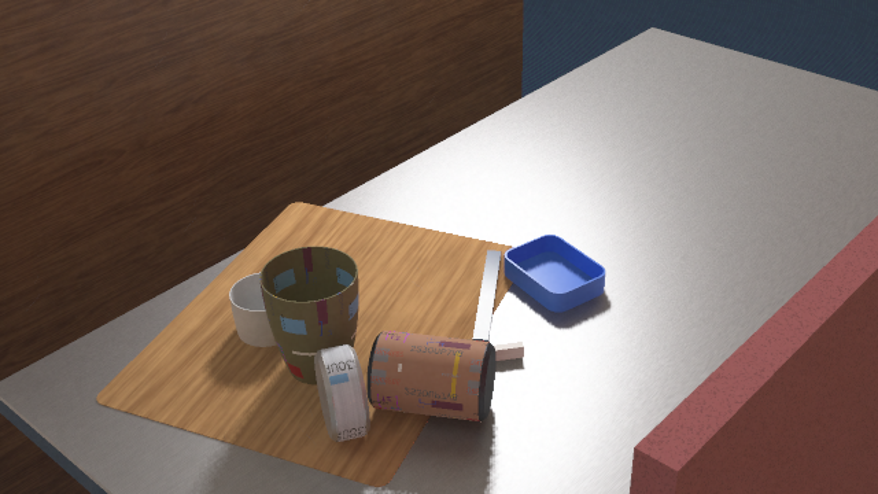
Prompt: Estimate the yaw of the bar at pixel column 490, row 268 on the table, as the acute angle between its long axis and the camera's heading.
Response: 8 deg

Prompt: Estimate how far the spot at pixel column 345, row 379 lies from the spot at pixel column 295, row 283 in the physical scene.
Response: 16.4 centimetres

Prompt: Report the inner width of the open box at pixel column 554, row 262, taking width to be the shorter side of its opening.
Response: 7.1 centimetres

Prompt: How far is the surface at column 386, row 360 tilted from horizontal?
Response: 35 deg

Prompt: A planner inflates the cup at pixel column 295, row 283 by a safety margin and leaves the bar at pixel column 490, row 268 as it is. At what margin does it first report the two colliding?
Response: 12.2 centimetres

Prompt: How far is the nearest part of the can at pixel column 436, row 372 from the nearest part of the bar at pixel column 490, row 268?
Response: 6.5 centimetres

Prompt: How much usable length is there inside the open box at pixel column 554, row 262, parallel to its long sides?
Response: 9.7 centimetres

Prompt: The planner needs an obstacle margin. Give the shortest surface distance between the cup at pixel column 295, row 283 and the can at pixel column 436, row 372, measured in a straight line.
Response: 2.9 centimetres

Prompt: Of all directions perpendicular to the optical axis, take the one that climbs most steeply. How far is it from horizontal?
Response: 56 deg

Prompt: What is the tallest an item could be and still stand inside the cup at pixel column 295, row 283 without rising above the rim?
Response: 11.0 centimetres

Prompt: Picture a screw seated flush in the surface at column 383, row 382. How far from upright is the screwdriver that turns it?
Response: 67 deg

